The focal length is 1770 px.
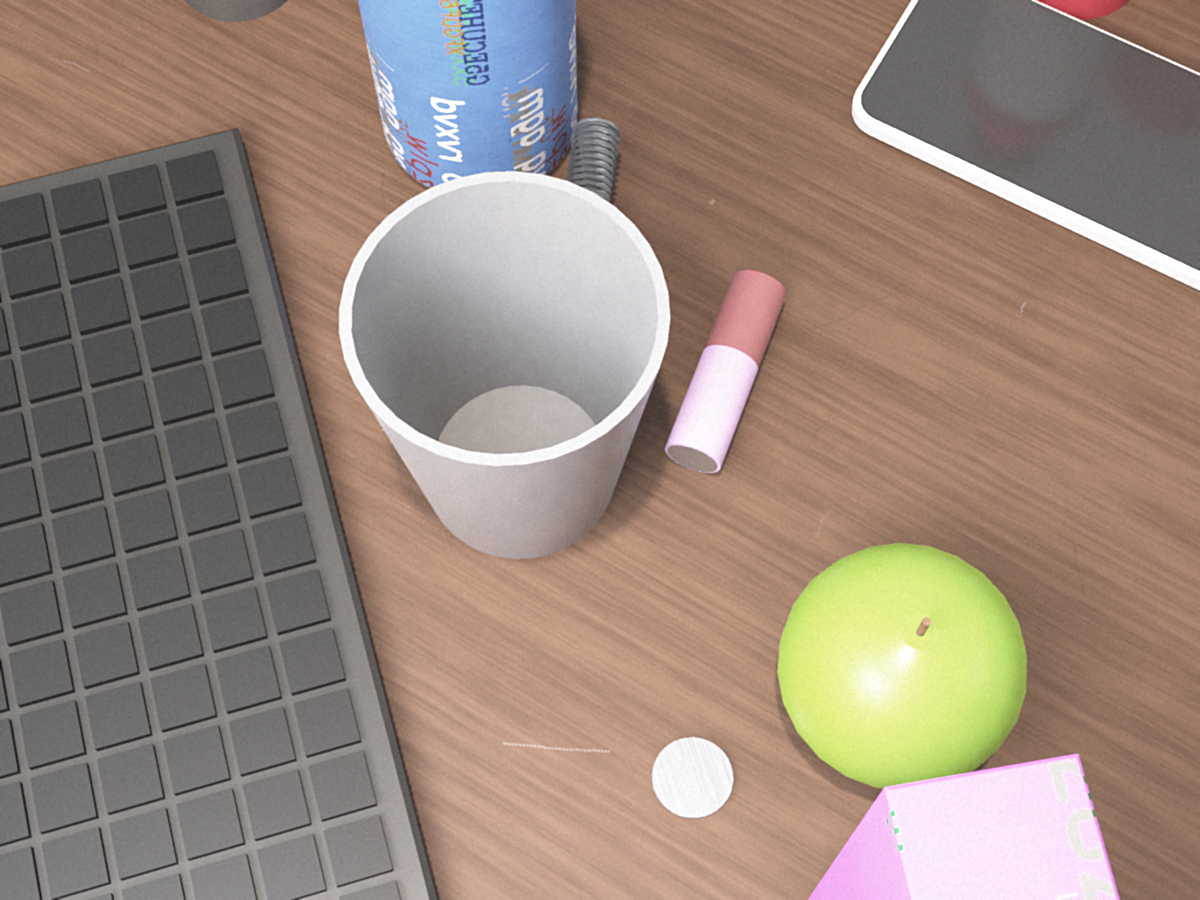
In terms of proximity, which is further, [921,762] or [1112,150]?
[1112,150]

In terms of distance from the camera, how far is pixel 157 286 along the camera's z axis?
0.56 m

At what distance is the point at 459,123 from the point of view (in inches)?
21.65

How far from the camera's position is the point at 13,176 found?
0.60 metres

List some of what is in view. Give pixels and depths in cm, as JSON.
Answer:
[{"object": "battery", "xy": [726, 372], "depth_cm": 55.0}, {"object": "coin", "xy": [692, 778], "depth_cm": 51.7}]

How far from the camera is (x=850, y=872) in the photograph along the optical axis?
40.4 cm

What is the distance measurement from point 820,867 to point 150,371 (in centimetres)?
25.4

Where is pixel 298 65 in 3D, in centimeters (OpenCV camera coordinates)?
(-10.5, -13.4, 61.7)

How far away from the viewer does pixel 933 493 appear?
554 mm

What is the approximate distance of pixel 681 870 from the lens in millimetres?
508

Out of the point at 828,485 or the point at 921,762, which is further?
the point at 828,485

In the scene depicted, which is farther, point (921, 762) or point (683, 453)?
point (683, 453)

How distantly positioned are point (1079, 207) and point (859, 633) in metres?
0.19

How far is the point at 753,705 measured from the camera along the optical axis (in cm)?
52.7

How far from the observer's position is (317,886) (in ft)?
1.61

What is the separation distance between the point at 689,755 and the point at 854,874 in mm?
124

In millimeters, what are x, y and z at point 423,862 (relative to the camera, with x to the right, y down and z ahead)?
(-49, 115, 496)

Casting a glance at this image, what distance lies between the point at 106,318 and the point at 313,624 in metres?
0.12
